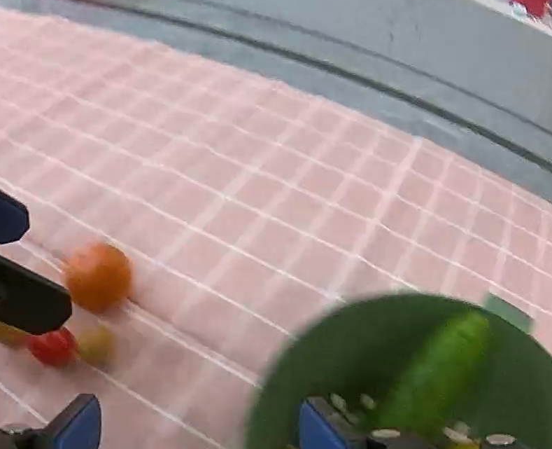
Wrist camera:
What depth would a depth sensor at the camera report for the surface at (518, 12)?
Answer:
55.4 inches
How far would I have to move to get from the surface at (28, 162) to the surface at (213, 435) in a straight line?
Answer:
11.9 inches
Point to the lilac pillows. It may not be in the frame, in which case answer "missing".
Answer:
missing
From where this photo was taken, how far away is the green bowl near (315, 350)? It may not be in the frame, in which case answer "missing".
Answer:
10.4 inches
